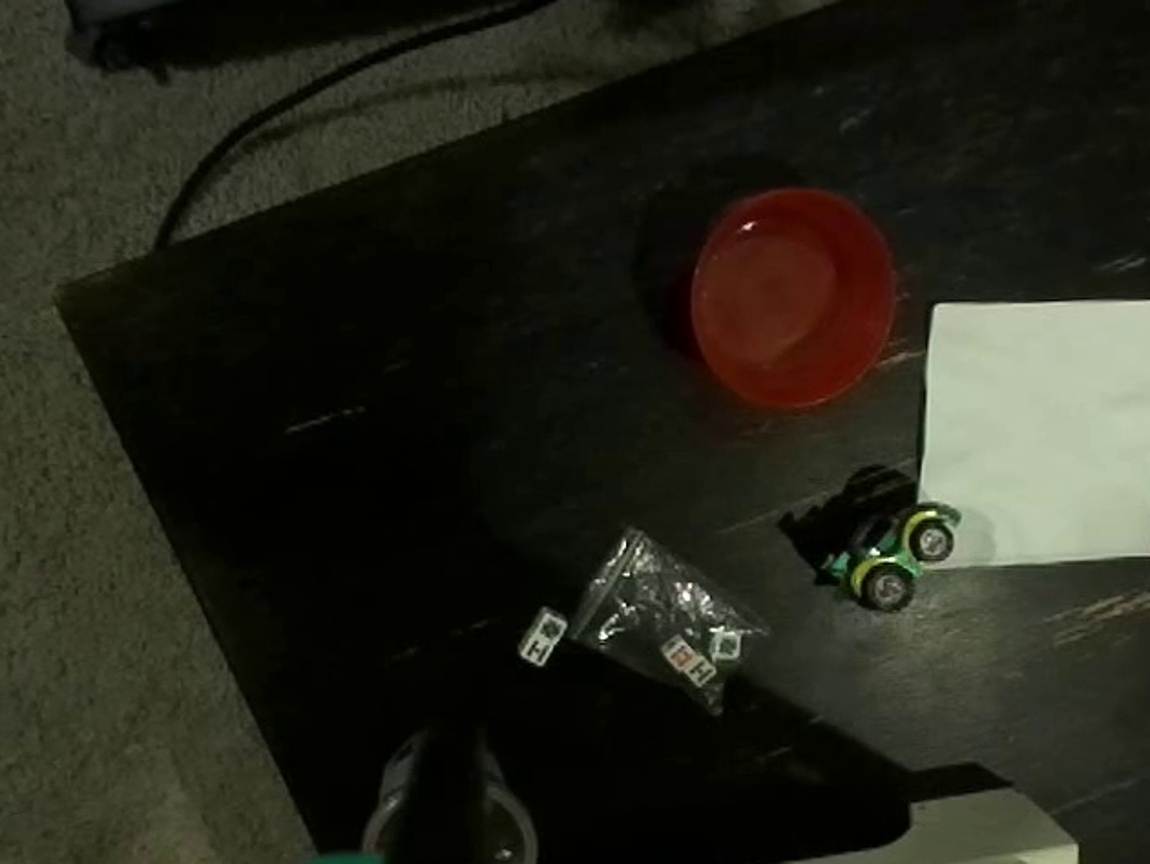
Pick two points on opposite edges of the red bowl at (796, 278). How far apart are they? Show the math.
Real span ≈ 12.4 cm
Edges: (793, 189), (793, 408)
Span in the image = 408 − 189 = 219 px
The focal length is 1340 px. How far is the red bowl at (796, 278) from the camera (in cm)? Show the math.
Depth = focal length × real span / span in the image = 1340 × 12.4 / 219 = 75.9 cm
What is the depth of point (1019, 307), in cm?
82.9
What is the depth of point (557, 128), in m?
0.759
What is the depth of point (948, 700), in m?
0.908
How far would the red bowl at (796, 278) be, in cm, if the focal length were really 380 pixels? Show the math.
Depth = focal length × real span / span in the image = 380 × 12.4 / 219 = 21.5 cm
